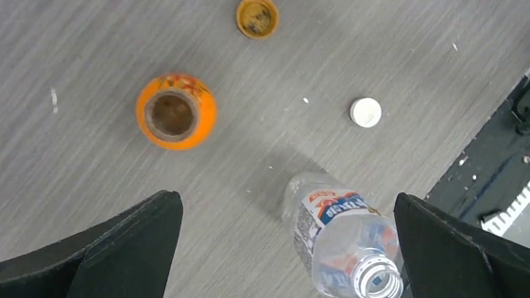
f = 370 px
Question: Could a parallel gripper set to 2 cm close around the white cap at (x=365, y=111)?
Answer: no

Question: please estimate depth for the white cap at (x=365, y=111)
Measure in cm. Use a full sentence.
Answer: The range from the camera to the white cap at (x=365, y=111) is 39.7 cm.

